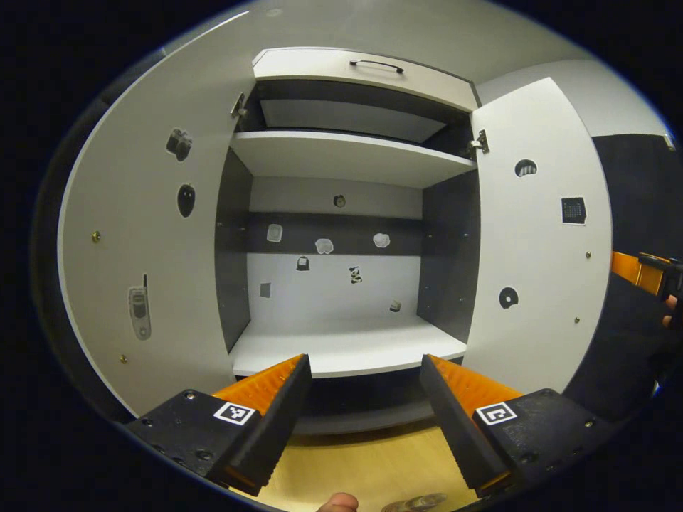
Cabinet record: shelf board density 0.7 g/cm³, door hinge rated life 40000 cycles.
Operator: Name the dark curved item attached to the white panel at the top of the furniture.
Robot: A drawer handle
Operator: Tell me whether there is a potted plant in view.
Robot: No
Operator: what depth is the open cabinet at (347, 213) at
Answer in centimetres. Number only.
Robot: 59.8
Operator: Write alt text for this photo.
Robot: A fisheye view of an open white cabinet decorated with stickers, with two black and orange gripper jaws in front.
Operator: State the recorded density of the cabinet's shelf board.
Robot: 0.7 g/cm³
